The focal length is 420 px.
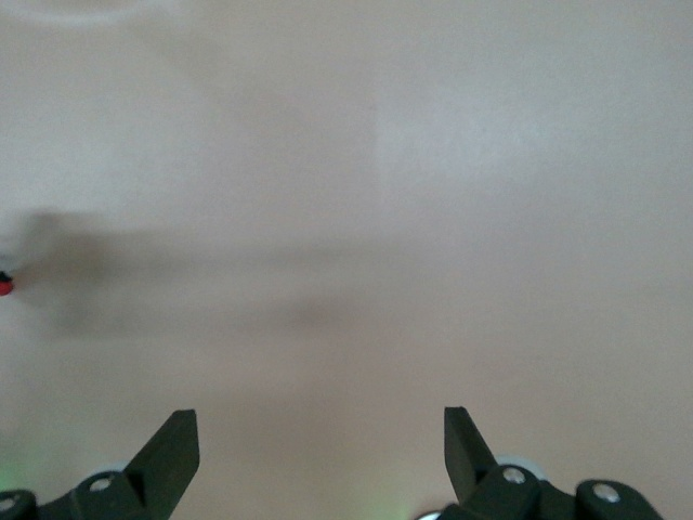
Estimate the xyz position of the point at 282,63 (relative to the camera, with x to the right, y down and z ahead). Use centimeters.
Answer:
(-9.8, -28.8, 60.6)

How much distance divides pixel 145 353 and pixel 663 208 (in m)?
0.838

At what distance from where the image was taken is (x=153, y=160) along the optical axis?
655 millimetres

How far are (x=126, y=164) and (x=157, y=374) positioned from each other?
0.356 m

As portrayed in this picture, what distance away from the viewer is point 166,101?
0.635 meters

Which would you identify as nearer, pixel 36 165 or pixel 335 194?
pixel 335 194

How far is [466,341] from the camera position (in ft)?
2.155

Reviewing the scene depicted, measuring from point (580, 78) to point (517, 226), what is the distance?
0.216m

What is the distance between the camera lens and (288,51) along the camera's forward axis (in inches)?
23.70

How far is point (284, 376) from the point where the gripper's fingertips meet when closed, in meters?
0.559

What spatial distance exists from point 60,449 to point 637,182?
1.076m

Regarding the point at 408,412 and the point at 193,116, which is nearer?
the point at 193,116

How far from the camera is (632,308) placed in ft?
2.025

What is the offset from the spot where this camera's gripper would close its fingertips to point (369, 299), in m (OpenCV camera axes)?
(0.043, 0.000, 0.496)

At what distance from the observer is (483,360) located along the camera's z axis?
25.95 inches

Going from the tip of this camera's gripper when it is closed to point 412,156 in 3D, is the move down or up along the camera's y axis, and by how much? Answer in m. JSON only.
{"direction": "up", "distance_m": 0.213}

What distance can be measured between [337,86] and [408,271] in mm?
293

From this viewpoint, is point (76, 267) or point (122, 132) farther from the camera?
point (76, 267)

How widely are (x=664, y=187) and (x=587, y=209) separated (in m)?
0.104

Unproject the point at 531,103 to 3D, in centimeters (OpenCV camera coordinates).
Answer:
(25.3, -22.0, 57.9)

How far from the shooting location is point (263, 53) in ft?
1.989

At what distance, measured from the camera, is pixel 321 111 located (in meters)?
0.613

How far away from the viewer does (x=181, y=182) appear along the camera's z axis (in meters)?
0.656

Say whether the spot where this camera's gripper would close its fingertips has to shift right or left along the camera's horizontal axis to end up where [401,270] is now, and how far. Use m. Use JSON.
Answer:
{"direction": "right", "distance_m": 0.091}

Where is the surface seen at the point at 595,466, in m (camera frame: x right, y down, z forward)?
(0.396, 0.330, 0.669)
